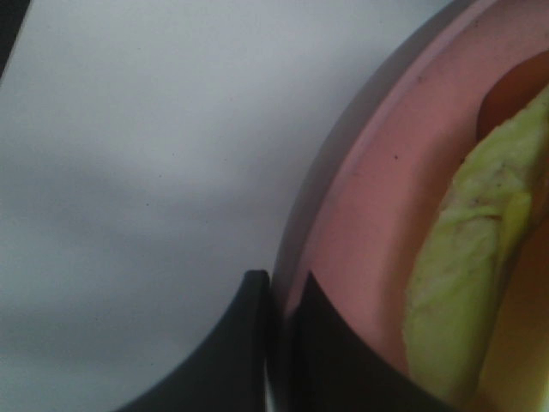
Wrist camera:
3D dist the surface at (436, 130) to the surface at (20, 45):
158mm.
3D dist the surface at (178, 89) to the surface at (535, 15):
139mm.
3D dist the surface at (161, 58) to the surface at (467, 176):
136mm.
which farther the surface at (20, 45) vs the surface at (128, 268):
The surface at (128, 268).
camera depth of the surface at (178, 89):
195mm.
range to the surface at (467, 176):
117mm.
